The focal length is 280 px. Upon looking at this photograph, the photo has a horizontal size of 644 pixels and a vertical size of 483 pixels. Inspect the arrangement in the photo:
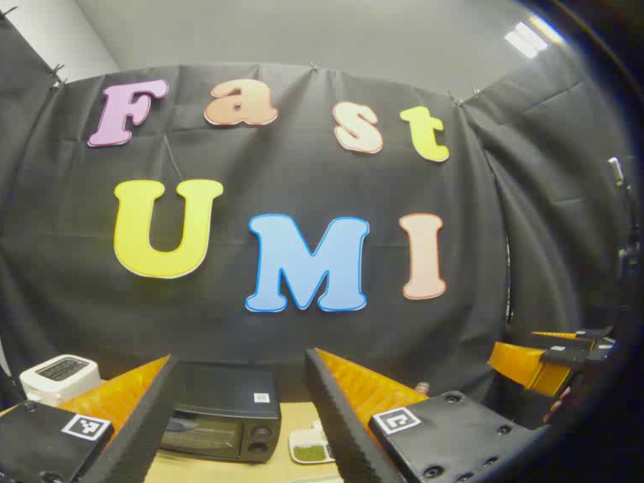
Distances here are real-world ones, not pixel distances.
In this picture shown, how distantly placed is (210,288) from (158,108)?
720mm

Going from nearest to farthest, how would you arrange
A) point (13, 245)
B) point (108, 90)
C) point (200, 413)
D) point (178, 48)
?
point (200, 413), point (13, 245), point (108, 90), point (178, 48)

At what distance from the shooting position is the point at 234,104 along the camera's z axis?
0.772 metres

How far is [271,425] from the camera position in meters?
0.380

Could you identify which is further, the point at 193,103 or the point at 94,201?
the point at 193,103

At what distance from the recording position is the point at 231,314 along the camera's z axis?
2.285ft

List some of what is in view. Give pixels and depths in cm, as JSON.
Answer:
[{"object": "black electric oven", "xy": [222, 423], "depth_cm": 36.5}]

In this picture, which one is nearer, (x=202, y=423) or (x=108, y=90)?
(x=202, y=423)

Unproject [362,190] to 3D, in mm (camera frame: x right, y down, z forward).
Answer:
(137, -180, 856)

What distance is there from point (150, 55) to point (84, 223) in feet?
7.150

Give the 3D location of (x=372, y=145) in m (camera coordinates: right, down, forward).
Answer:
(0.197, -0.369, 0.892)

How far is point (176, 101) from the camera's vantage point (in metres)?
0.718

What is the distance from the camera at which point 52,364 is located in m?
0.341

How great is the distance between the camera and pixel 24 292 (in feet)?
1.556

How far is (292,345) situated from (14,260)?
1.017 metres

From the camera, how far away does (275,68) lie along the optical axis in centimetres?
83.8

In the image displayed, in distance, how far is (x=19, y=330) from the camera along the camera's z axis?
43.4 cm

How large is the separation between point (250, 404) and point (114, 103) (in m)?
1.150
